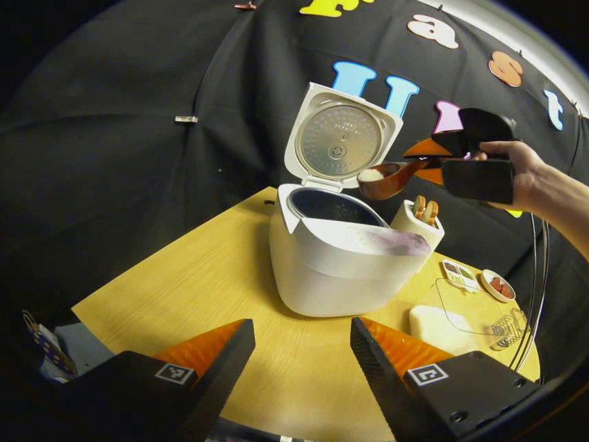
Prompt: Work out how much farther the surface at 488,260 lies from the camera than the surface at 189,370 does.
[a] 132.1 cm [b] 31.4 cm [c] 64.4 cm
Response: c

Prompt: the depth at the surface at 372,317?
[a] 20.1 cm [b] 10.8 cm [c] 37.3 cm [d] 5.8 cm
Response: c

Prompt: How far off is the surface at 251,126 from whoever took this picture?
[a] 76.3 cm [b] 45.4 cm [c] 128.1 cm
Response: a

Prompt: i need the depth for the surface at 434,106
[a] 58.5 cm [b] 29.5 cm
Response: a

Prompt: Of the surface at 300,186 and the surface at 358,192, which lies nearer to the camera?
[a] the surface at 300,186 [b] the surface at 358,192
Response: a

